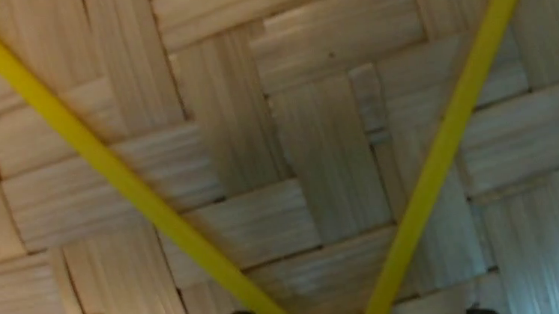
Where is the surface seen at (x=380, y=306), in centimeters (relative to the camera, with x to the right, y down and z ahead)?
(1.8, 2.7, 12.0)

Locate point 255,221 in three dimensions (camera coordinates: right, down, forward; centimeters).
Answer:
(-0.4, 1.2, 12.2)

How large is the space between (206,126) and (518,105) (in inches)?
2.14

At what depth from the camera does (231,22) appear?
0.390ft

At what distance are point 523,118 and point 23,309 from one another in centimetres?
9.7

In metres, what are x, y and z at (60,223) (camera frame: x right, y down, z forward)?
(-0.040, 0.012, 0.128)

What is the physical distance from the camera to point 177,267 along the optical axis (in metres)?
0.124

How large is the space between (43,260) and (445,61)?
80 millimetres

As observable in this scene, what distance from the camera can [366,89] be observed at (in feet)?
0.382

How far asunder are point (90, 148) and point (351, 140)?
0.153 feet

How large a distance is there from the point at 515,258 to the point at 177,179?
62mm

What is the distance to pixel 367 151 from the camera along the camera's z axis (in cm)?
11.8

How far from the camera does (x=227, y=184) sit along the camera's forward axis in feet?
0.403

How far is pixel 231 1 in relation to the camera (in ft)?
0.387

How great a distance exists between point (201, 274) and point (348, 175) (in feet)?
0.106

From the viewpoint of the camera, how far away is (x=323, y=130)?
118 mm

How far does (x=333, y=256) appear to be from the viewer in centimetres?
12.1

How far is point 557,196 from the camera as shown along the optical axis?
11.4 cm
